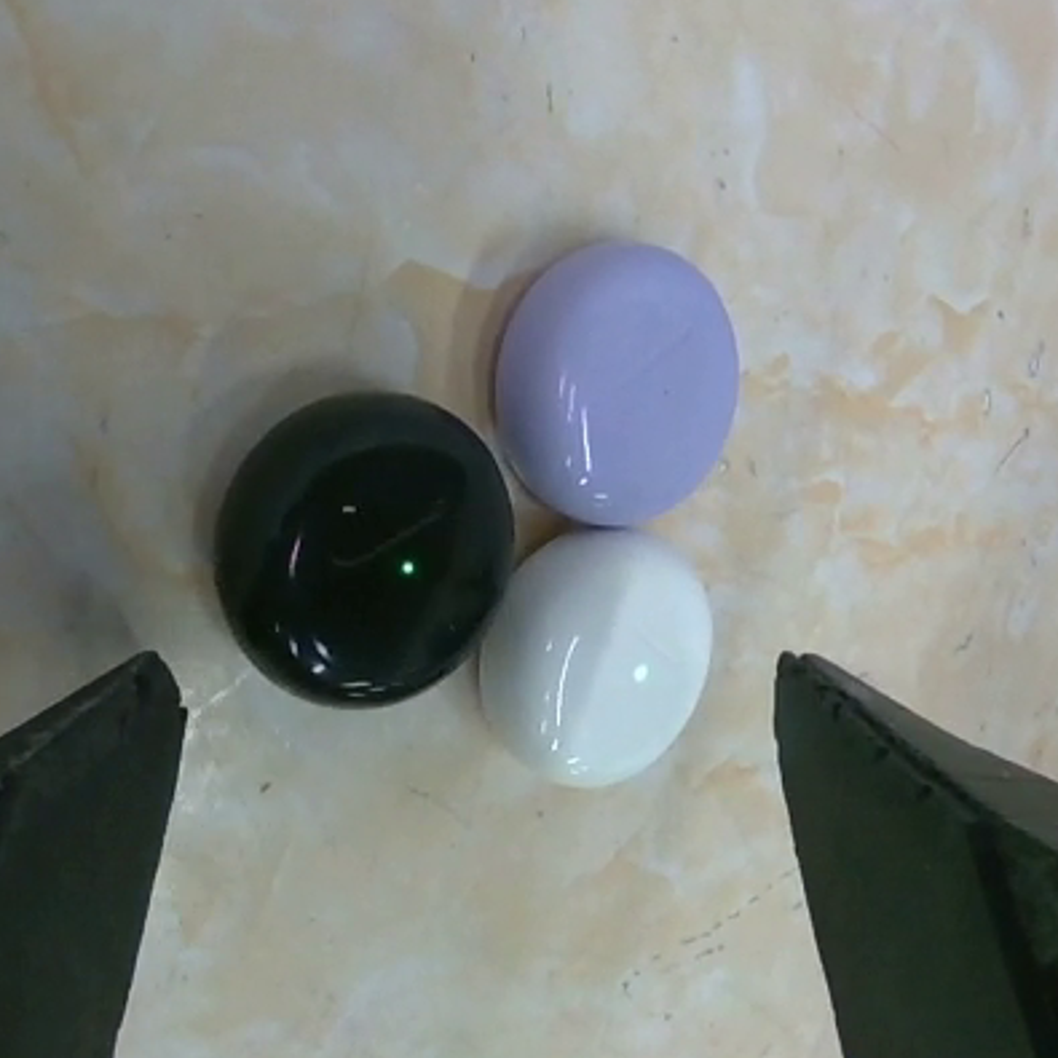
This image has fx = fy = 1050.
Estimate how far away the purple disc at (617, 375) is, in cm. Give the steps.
Real span ≈ 4.7 cm
Edge pixels: (617, 245), (617, 526)
Span in pixels = 526 - 245 = 281 px
Distance from the camera = focal length · real span / span in pixels = 1050 · 4.7 / 281 = 17.6 cm
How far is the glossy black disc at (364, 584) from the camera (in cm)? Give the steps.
Real span ≈ 4.6 cm
Edge pixels: (364, 395), (364, 705)
Span in pixels = 705 - 395 = 310 px
Distance from the camera = focal length · real span / span in pixels = 1050 · 4.6 / 310 = 15.6 cm
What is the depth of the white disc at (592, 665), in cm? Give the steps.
Real span ≈ 4.7 cm
Edge pixels: (538, 773), (656, 538)
Span in pixels = √((656 - 538)² + (773 - 538)²) = 263 px
Distance from the camera = focal length · real span / span in pixels = 1050 · 4.7 / 263 = 18.8 cm
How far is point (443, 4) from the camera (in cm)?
16.3
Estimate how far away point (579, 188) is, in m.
0.185
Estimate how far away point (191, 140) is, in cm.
14.5
